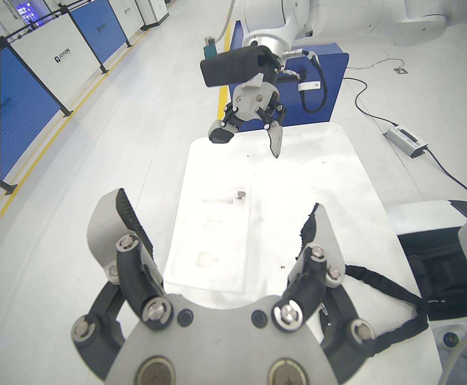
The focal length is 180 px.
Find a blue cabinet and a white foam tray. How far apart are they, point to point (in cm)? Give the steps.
Blue cabinet: pixel (331, 91), depth ≈ 61.5 cm
White foam tray: pixel (219, 255), depth ≈ 43.7 cm
Gap in the image plane ≈ 66.8 cm
Depth gap = 61.5 - 43.7 = 17.8 cm
Distance = √(gap in the image plane² + depth gap²) = √(66.8² + 17.8²) = 69.1 cm
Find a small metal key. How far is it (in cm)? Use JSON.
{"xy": [240, 195], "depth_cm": 52.2}
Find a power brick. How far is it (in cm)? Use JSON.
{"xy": [406, 141], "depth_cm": 114.4}
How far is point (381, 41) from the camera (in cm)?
207.9
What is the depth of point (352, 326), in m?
0.062
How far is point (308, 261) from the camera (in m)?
0.081
